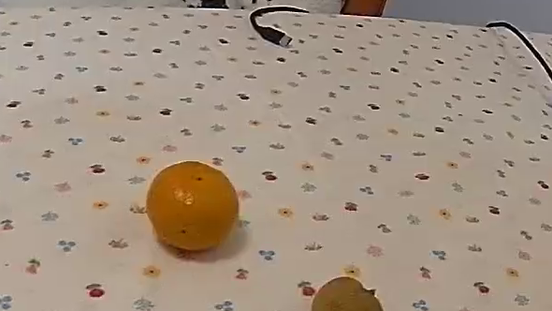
Comparing the real sizes of the small yellow fruit at (343, 310) and the orange at (193, 200), the larger is the orange.
If the small yellow fruit at (343, 310) were picked up and set down at the orange at (193, 200), it would have traveled across the image to the left.
The way the small yellow fruit at (343, 310) must go, vertically in the frame, to land at the orange at (193, 200) is up.
